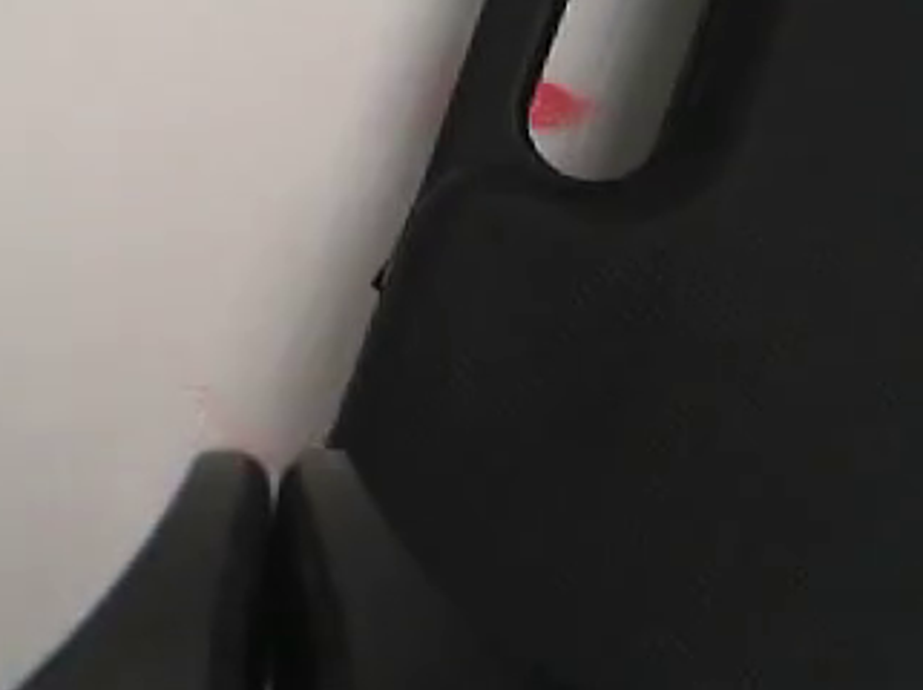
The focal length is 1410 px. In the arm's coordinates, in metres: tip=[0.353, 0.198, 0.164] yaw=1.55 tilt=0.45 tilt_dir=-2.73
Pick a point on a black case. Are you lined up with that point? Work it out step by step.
Black case: pixel (777, 432)
Where the gripper would land: (386, 468)
Gap right in the image ≈ 0.062 m
Gap up in the image ≈ 0.008 m
Image right, in the arm's axes = (cos(yaw), sin(yaw)) = (cos(1.55), sin(1.55)) = (0.021, 1.000)
Image up, in the arm's axes = (-sin(yaw), cos(yaw)) = (-1.000, 0.021)
Move = gap right × image right + gap up × image up = 0.062 × (0.021, 1.000) + 0.008 × (-1.000, 0.021) = (-0.007, 0.062) m
Target = tip + move = (0.353, 0.198) + (-0.007, 0.062) = (0.346, 0.260) m
Distance to move = √((-0.007)² + 0.062²) = 0.062 m
Lined up (within 0.02 m)? 0.062 ≥ 0.02, so no
